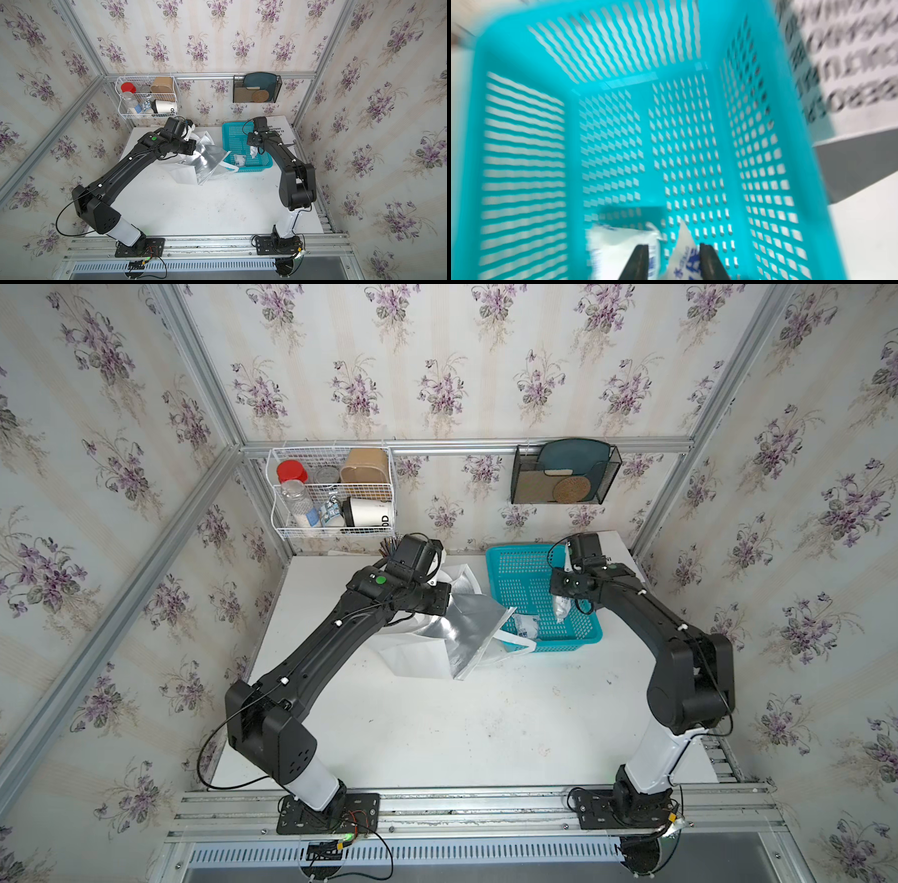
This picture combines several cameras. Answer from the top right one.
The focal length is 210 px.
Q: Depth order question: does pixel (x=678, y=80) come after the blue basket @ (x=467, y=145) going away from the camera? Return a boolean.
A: true
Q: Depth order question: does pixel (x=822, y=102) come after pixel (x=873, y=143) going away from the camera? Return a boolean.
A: false
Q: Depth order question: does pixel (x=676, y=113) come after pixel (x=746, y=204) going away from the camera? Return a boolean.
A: true
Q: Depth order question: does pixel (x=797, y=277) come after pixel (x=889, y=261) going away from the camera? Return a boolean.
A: false
